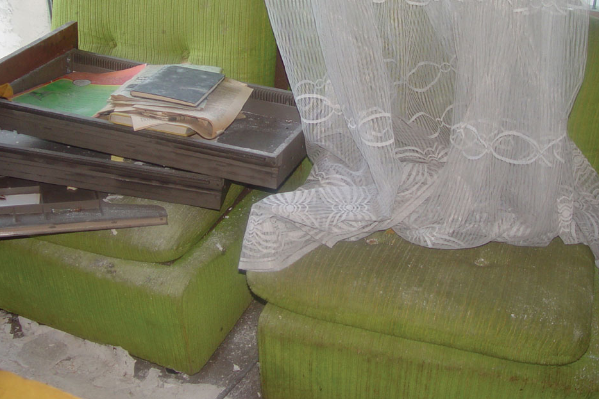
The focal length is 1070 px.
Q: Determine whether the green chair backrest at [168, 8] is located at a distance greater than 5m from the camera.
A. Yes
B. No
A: B
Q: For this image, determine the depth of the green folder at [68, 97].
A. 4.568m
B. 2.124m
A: B
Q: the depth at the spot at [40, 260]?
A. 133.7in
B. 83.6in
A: B
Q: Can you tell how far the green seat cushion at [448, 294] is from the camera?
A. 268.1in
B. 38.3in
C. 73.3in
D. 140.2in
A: C
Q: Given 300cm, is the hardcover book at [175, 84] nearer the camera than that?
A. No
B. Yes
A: B
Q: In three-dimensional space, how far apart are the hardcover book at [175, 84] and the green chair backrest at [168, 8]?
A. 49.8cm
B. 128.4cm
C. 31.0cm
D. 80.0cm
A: C
